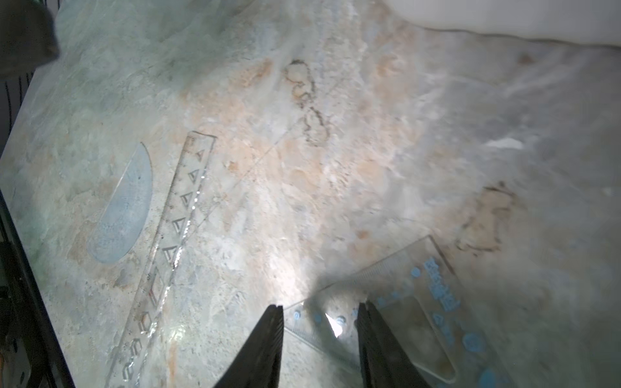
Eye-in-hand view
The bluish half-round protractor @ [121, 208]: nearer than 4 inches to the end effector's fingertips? No
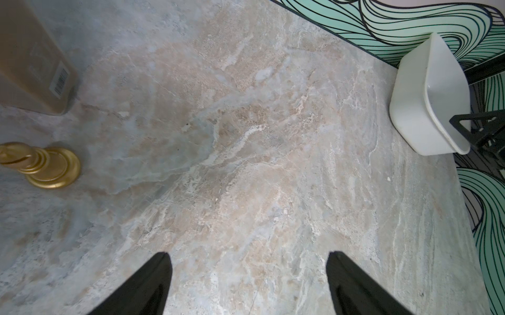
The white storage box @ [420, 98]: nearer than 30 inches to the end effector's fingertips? Yes
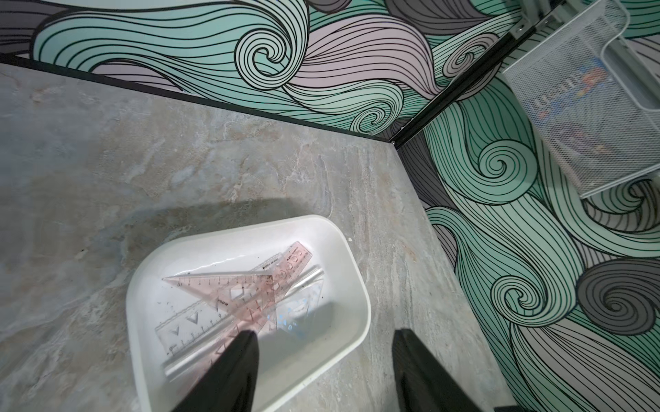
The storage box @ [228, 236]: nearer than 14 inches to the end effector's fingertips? Yes
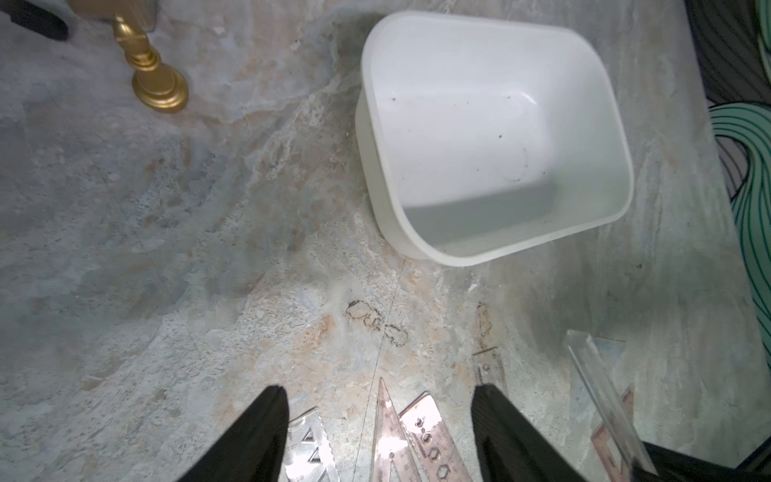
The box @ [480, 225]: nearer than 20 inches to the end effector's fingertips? Yes
